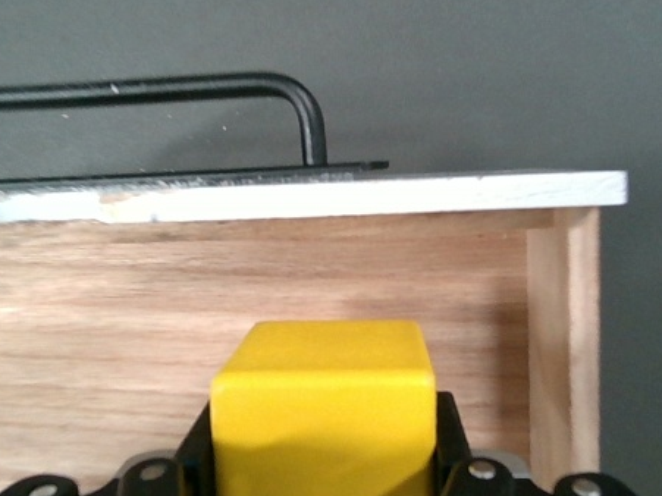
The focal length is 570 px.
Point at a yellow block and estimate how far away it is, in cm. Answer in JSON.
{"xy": [322, 405], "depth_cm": 12.0}
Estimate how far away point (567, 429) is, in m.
0.178
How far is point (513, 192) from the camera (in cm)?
14.7
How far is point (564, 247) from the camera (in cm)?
17.2
